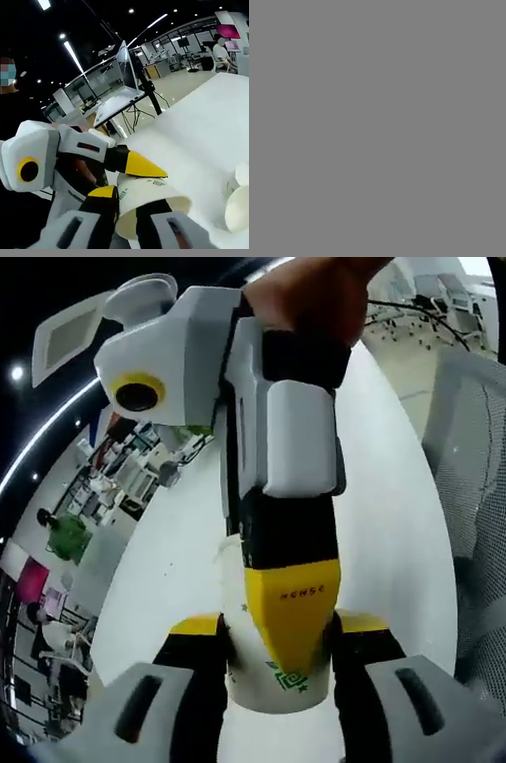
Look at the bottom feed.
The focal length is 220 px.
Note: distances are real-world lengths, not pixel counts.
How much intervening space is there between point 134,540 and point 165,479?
13.06 inches

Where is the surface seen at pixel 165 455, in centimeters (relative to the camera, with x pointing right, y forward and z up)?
(-132.1, 311.3, 80.7)

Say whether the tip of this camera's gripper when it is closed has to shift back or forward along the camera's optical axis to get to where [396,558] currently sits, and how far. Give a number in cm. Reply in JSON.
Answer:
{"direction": "forward", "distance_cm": 9.9}

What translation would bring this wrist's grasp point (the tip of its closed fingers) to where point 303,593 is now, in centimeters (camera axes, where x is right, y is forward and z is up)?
(0.8, -5.2, 2.1)

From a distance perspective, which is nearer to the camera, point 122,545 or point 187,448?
point 122,545

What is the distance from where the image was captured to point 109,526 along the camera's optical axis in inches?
91.16

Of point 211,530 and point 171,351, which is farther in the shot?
point 211,530

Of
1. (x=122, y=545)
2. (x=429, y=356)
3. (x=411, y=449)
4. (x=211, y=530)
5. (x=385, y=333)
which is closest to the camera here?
(x=411, y=449)

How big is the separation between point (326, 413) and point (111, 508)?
338.4cm

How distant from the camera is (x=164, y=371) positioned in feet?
0.264

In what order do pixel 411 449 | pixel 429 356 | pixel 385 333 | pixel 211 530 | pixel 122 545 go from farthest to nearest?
1. pixel 385 333
2. pixel 429 356
3. pixel 122 545
4. pixel 211 530
5. pixel 411 449

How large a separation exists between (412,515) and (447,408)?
0.556 feet

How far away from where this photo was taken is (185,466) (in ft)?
3.545

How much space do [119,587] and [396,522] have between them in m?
0.980

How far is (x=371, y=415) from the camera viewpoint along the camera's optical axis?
1.307 feet

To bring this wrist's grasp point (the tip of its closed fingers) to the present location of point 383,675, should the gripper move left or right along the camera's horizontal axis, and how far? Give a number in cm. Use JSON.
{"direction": "right", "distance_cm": 2.9}

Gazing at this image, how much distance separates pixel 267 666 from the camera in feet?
0.254

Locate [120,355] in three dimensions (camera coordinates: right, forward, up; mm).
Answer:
(-60, 67, 66)

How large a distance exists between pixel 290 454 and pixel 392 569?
23.8 centimetres

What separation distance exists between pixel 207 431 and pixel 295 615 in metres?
0.845

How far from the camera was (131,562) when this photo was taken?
83.7cm

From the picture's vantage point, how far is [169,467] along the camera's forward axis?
100.8 centimetres

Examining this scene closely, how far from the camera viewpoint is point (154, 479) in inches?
113.18

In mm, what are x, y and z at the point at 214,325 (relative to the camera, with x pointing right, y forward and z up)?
(-17, 63, 71)

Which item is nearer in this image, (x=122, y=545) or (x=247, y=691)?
(x=247, y=691)

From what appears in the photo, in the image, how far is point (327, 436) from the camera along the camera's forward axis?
6.1 centimetres

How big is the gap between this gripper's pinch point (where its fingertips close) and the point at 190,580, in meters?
0.399
